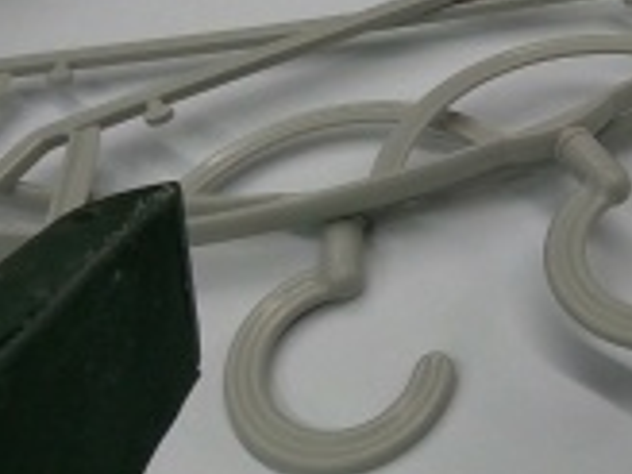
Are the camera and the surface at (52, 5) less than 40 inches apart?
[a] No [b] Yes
b

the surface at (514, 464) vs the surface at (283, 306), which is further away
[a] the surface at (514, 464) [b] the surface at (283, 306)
b

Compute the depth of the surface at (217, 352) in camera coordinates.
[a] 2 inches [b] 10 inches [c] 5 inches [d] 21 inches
b

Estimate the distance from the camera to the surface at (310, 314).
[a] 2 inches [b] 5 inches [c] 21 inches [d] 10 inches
d

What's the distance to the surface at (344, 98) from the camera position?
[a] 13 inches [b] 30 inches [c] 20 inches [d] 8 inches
a

